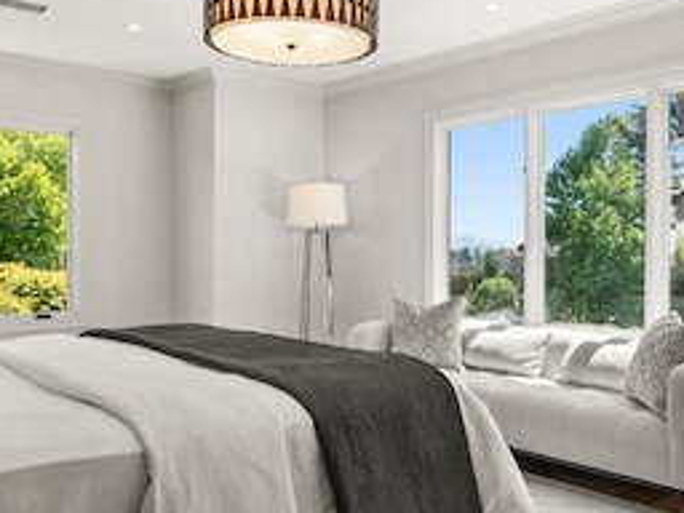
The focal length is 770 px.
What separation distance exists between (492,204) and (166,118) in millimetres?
2731

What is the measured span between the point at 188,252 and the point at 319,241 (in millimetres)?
1050

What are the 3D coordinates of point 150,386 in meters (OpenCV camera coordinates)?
(-0.55, 0.37, 2.24)

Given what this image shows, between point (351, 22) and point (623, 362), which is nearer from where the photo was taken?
point (351, 22)

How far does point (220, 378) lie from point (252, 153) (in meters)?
3.70

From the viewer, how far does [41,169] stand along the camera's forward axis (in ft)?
19.0

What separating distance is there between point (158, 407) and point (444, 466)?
3.04 ft

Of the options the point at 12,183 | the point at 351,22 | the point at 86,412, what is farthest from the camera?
the point at 12,183

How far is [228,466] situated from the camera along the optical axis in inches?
76.4

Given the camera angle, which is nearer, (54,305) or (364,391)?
(364,391)

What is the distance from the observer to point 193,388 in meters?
2.23

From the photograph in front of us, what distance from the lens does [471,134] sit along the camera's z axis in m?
5.48

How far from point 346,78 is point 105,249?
2.29m

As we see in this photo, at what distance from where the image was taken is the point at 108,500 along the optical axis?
5.81 feet

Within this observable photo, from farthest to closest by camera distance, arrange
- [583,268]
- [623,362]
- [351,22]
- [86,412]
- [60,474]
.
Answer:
[583,268] → [623,362] → [351,22] → [86,412] → [60,474]

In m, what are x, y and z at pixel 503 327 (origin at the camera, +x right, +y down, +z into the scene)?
(1.01, 0.44, 4.82)

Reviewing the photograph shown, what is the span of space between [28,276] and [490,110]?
354cm

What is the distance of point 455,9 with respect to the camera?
436 cm

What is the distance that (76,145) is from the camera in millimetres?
5858

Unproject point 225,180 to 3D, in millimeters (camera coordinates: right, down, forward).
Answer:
(-866, -570, 5797)

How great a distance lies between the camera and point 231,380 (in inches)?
94.3

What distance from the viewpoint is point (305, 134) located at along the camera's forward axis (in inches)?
246

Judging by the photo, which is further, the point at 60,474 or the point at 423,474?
the point at 423,474
